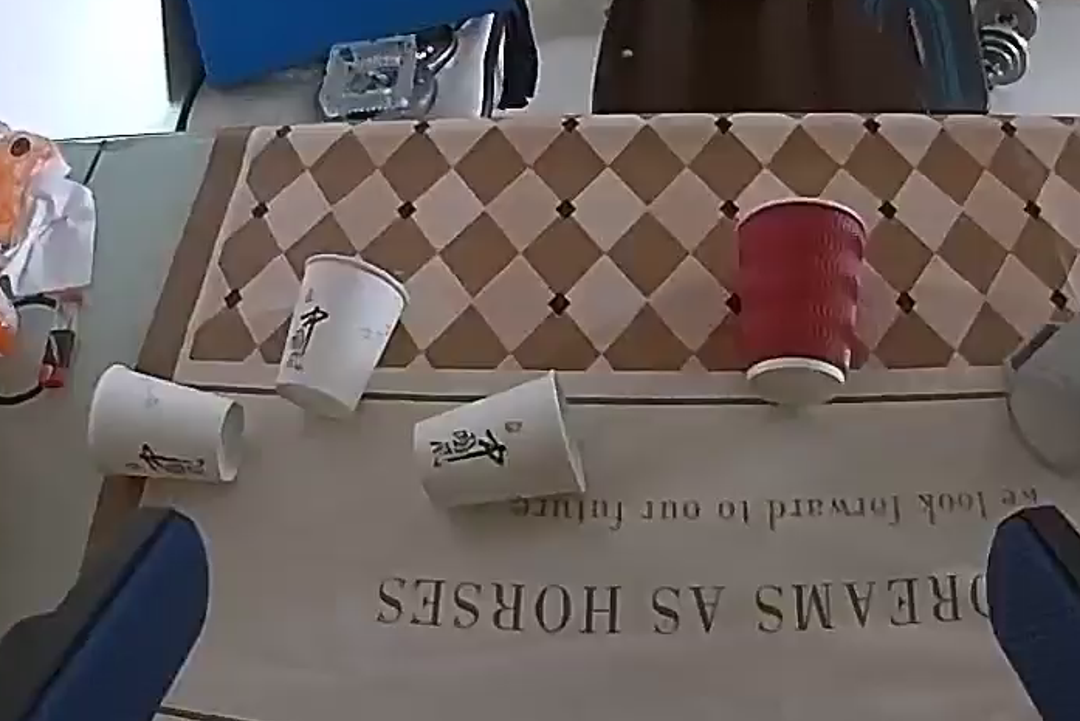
Operator: Is it true that the white cup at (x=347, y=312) is anywhere but the left half of the image?
(a) yes
(b) no
Robot: (b)
Operator: If this photo were printed on thin paper and viewed from the printed side, on which side would the white cup be: right or left?
(a) right
(b) left
Robot: (b)
